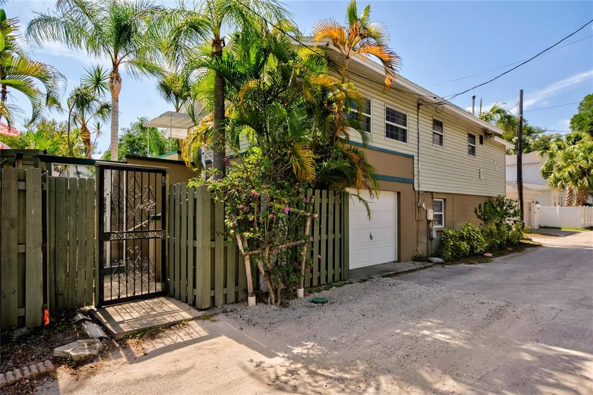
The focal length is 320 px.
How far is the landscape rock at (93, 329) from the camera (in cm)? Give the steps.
Edge pixels: (82, 323), (108, 337)
Actual size ≈ 34.7 cm
Size in the image = √((108 − 82)² + (337 − 323)²) = 30 px
Depth = focal length × actual size / size in the image = 320 × 34.7 / 30 = 370.1 cm
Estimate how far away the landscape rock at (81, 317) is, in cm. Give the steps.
Edge pixels: (73, 320), (91, 318)
Actual size ≈ 23.0 cm
Size in the image = √((91 − 73)² + (320 − 318)²) = 18 px
Depth = focal length × actual size / size in the image = 320 × 23.0 / 18 = 408.9 cm
